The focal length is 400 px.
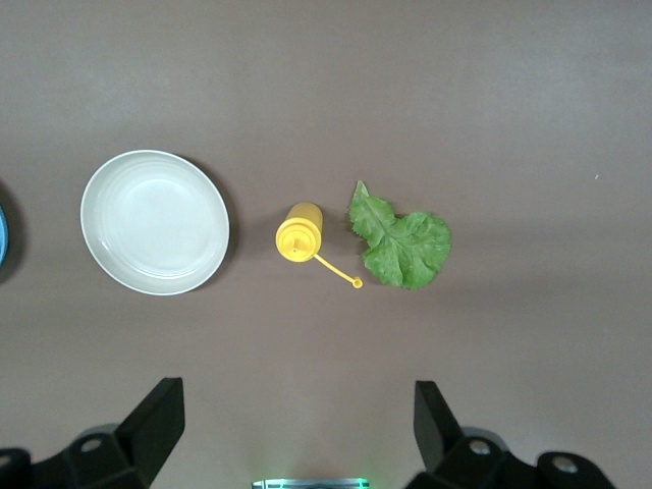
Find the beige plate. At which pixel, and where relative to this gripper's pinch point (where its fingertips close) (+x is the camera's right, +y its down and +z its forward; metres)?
[156, 222], offset (-0.227, -0.092, 0.379)

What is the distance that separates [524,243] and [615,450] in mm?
401

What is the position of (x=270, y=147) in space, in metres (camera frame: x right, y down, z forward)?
(-0.077, -0.131, 0.521)

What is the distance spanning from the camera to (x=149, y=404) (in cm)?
12.7

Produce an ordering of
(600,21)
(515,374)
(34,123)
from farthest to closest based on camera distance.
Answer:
(515,374), (34,123), (600,21)

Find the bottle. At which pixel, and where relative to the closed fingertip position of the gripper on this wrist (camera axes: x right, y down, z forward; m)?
(300, 233), offset (-0.018, -0.072, 0.233)

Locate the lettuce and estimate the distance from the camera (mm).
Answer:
(400, 239), 537 mm

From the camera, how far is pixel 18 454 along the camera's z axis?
11.4 cm

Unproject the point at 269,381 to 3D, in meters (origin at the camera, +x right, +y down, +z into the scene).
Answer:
(-0.092, 0.211, 0.611)

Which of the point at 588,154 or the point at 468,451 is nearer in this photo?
the point at 468,451

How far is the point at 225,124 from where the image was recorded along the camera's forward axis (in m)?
0.514

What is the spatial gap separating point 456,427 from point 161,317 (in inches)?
21.71

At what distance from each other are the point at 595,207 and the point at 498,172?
0.147 metres

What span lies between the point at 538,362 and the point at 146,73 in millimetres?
690

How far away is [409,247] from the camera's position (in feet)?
1.773

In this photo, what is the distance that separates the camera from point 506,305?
1.894 ft

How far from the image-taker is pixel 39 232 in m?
0.553

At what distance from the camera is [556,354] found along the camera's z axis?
0.597 metres

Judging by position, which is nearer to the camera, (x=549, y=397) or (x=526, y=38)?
(x=526, y=38)

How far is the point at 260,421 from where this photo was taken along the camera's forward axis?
63.0 cm
